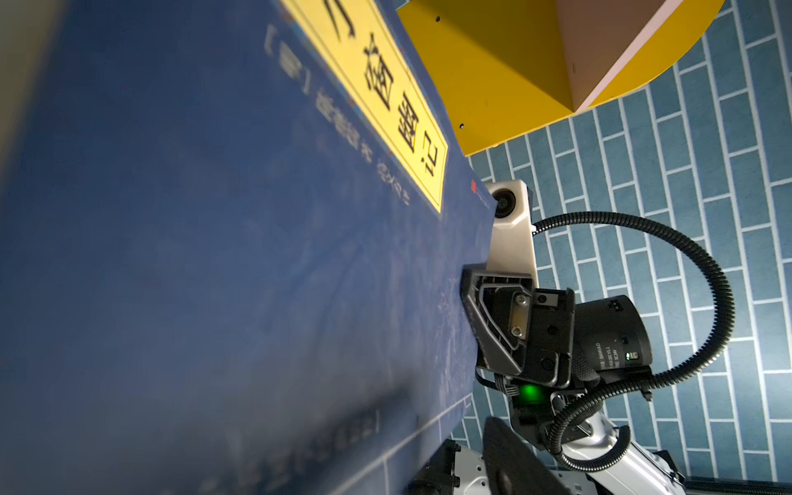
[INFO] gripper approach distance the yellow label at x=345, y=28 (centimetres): 2.5
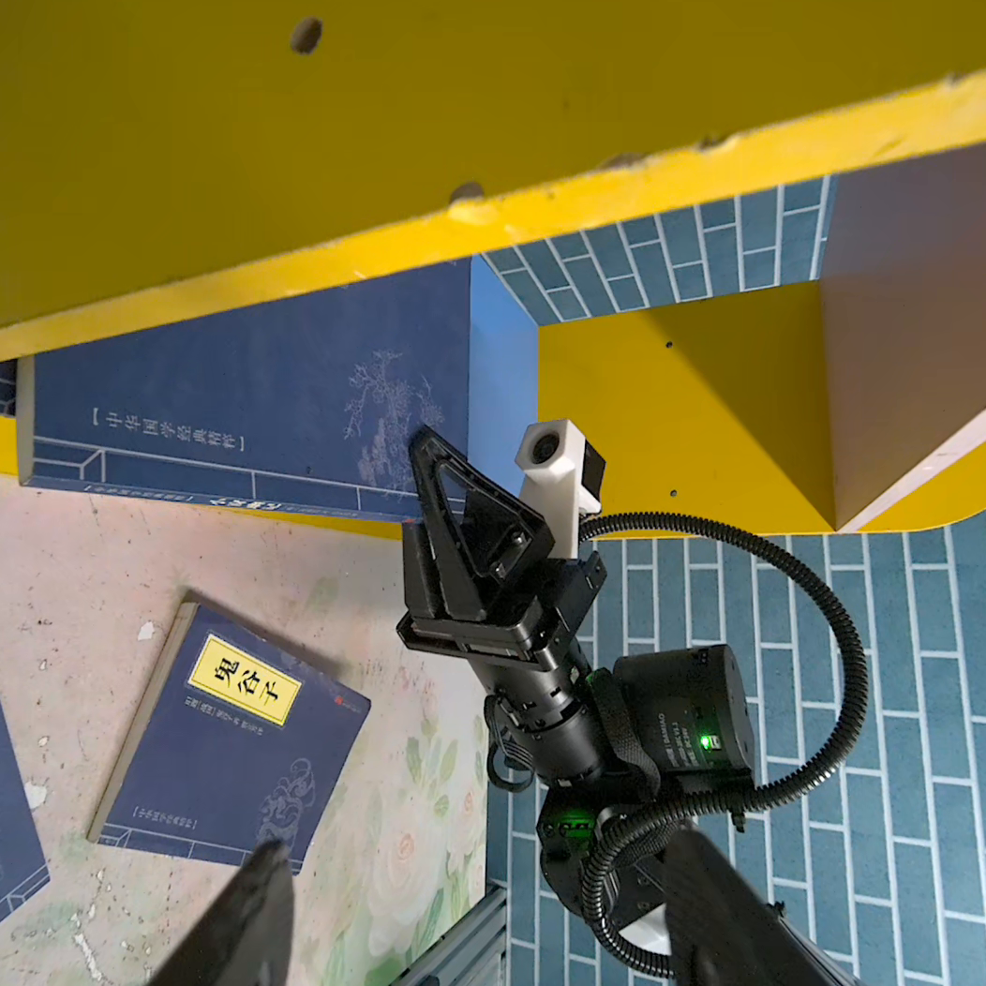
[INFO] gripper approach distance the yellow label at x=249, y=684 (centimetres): 27.1
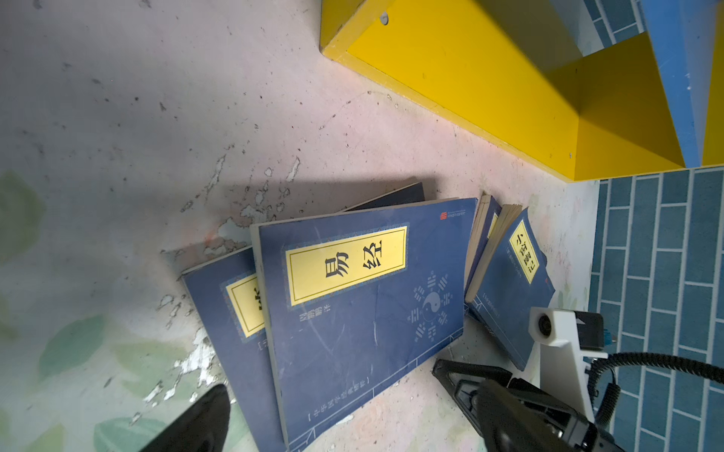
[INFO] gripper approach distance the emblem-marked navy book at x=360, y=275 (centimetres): 8.1
